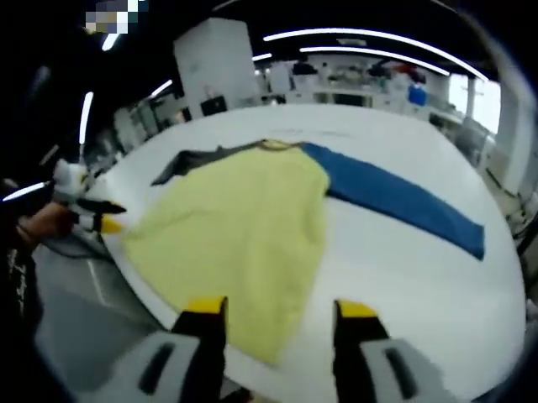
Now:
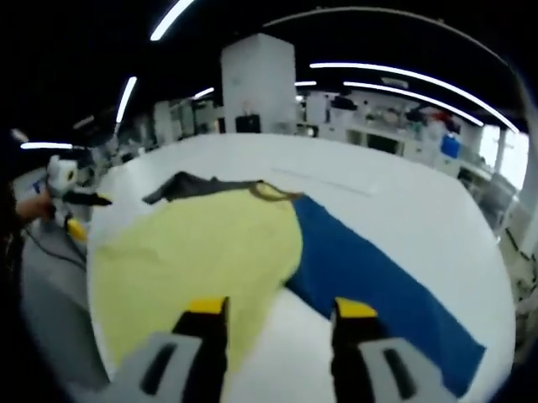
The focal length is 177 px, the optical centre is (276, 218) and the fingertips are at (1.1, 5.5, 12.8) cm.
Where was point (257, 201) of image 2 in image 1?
[269, 153]
